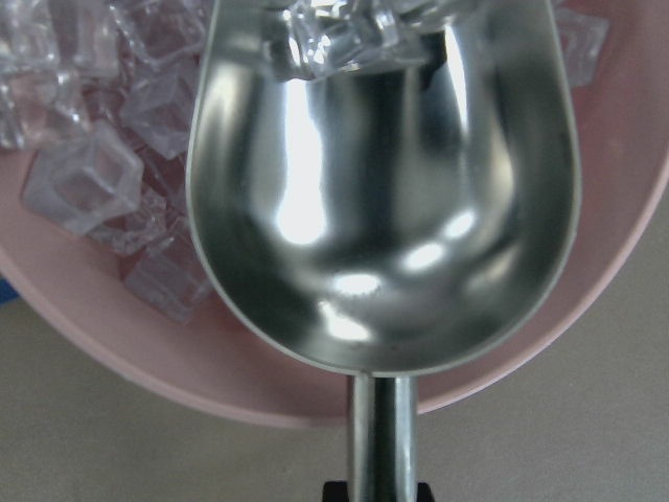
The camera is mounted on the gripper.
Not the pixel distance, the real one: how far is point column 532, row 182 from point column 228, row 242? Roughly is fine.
8 centimeters
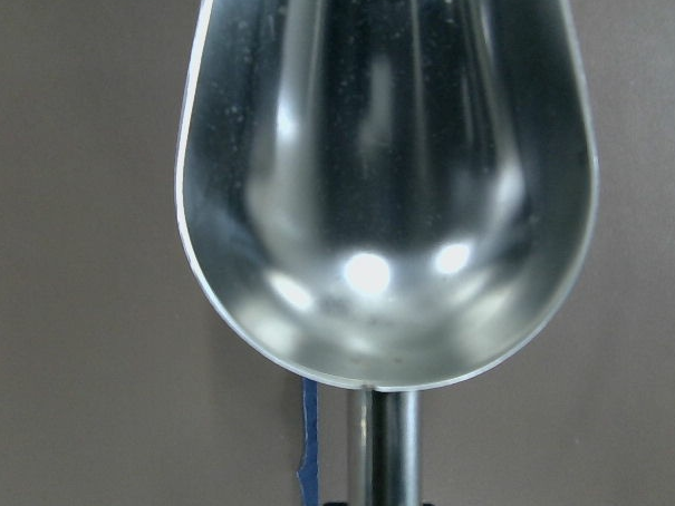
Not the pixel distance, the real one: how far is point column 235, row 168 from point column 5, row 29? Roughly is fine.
14 centimeters
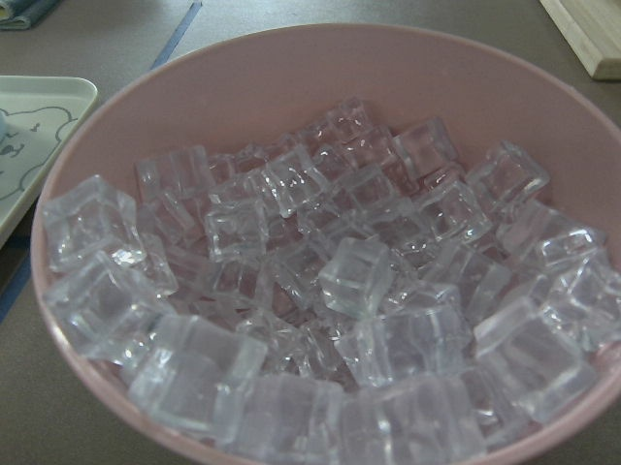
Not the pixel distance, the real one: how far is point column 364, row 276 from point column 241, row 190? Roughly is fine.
7 centimeters
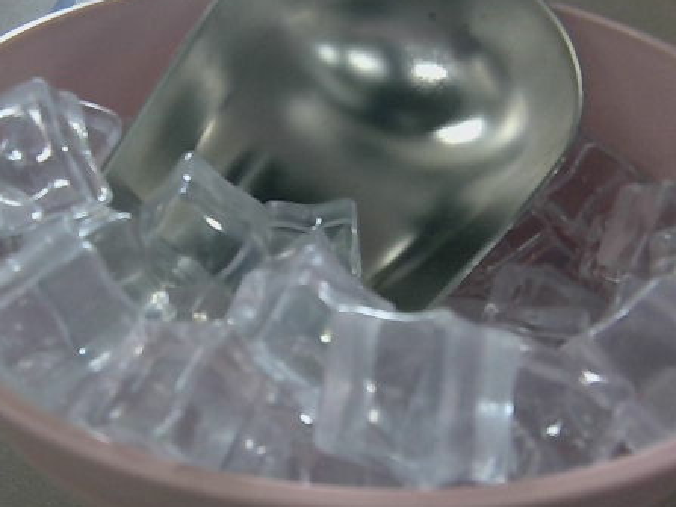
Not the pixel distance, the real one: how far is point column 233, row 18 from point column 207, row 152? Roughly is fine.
4 centimeters
